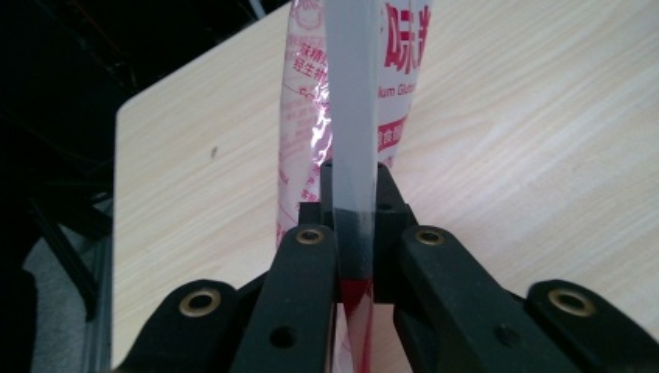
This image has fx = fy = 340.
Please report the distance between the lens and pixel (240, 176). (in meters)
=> 0.285 m
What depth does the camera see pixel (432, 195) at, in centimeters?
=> 21.1 cm
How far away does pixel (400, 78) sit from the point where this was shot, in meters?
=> 0.115 m
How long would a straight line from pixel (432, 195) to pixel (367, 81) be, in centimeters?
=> 16.2 cm
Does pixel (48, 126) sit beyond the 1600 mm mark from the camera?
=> no
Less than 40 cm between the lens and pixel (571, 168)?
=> yes
